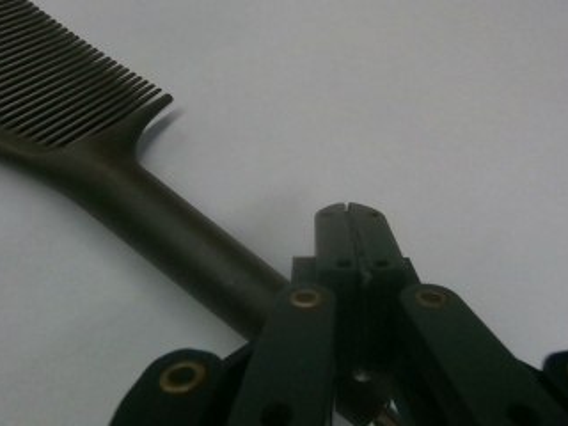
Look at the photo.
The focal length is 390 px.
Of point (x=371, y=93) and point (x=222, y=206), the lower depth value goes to point (x=222, y=206).
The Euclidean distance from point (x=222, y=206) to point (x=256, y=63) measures 0.06 meters.
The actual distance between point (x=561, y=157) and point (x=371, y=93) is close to 0.10 meters.
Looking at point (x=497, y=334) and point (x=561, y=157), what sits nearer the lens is point (x=497, y=334).
